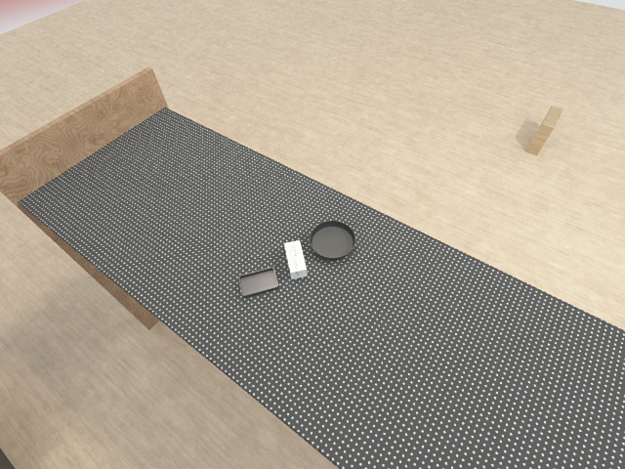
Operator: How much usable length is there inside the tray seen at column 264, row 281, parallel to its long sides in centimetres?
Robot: Around 8cm.
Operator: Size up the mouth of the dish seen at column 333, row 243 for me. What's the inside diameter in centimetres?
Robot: Around 10cm.
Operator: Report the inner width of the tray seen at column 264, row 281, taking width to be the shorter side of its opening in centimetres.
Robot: Around 5cm.
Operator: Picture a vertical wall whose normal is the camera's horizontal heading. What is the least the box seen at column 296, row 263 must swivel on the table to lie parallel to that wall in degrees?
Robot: Around 78°.
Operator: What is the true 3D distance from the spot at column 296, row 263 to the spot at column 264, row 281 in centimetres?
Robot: Around 8cm.
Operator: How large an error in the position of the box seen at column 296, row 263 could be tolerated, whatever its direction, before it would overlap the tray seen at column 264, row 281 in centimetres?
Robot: Around 3cm.
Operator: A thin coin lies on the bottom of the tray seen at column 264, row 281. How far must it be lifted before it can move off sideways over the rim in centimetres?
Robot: Around 1cm.
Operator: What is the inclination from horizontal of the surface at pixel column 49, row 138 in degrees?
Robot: Around 90°.
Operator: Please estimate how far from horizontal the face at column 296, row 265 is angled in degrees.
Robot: Around 1°.
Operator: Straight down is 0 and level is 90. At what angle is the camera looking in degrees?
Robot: Around 36°.
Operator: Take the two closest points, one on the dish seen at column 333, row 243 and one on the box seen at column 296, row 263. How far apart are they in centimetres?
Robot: Around 2cm.
